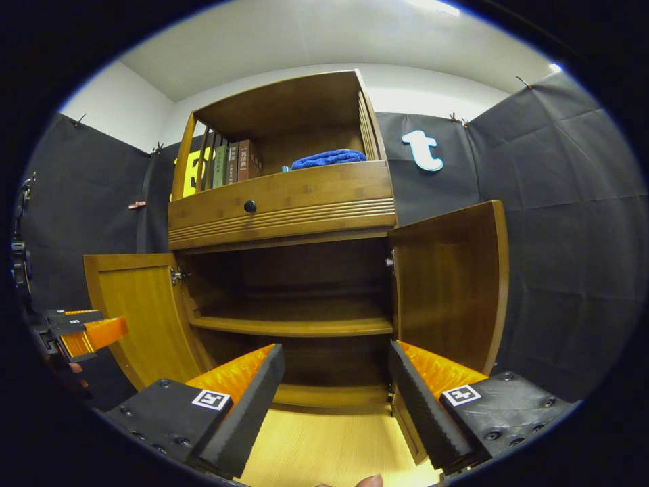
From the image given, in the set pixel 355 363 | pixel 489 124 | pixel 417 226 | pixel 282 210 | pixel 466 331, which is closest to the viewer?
pixel 466 331

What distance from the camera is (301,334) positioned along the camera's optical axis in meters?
0.432

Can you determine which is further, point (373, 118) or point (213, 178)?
point (213, 178)

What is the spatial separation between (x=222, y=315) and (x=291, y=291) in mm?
306

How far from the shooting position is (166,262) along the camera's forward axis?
1.454 ft

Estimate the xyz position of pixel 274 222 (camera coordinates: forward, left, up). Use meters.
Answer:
(0.418, 0.100, 0.048)

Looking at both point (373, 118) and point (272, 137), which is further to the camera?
point (272, 137)

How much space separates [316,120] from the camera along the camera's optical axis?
74.1 cm

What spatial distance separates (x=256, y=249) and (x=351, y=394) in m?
0.687

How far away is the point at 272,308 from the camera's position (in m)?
0.644

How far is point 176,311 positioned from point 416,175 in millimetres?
1150

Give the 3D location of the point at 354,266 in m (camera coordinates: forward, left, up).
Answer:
(0.797, -0.112, -0.099)

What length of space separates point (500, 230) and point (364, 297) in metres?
0.618

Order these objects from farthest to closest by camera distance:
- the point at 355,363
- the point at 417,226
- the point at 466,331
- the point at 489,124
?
the point at 489,124 → the point at 355,363 → the point at 417,226 → the point at 466,331

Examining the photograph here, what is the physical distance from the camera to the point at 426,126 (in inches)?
38.79

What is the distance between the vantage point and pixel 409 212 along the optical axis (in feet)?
3.156

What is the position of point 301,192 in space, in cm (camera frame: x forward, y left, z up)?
(41.7, 4.5, 11.5)

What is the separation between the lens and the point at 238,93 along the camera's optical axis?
0.489 metres

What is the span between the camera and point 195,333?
1.617 feet

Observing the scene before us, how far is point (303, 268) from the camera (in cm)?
81.5

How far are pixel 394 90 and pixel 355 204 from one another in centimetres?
126.8

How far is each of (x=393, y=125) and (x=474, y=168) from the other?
539 mm

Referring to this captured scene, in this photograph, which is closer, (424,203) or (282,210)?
(282,210)
